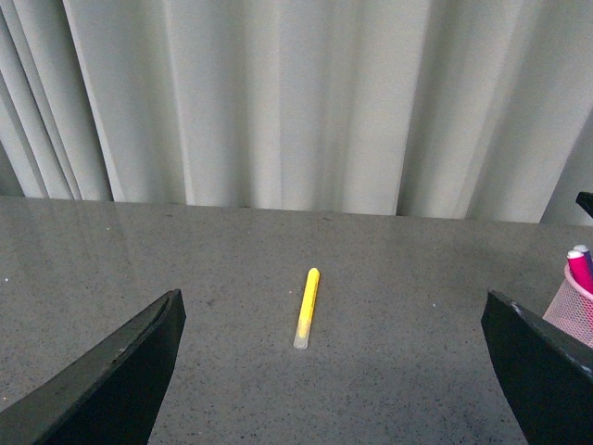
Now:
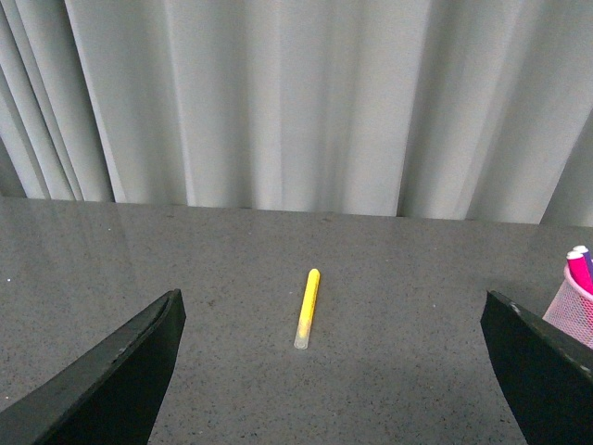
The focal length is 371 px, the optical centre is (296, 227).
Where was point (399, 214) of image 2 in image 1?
[399, 213]
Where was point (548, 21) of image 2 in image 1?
[549, 19]
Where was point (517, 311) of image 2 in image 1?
on the gripper
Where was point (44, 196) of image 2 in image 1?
[42, 195]
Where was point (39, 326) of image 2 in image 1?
[37, 326]
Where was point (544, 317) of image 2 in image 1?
[544, 316]
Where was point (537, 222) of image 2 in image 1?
[537, 221]
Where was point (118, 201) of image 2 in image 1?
[116, 200]
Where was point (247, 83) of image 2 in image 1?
[246, 82]
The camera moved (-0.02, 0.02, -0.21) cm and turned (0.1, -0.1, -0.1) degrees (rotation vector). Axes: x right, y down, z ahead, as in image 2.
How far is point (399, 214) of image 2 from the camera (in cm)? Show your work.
Match in image 1: (399, 213)
Lens distortion: small
Corrected for the turn = (399, 213) rotated by (-0.1, 0.1, 0.1) degrees = (400, 214)
Disparity in x = 400 - 399 = 1 px, too small to triangulate
Depth: about 70.3 cm
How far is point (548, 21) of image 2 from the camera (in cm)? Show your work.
Match in image 1: (549, 19)
Lens distortion: small
Corrected for the turn = (549, 19) rotated by (-0.1, 0.1, 0.1) degrees = (550, 20)
Disparity in x = 550 - 548 = 2 px, too small to triangulate
Depth: about 52.7 cm
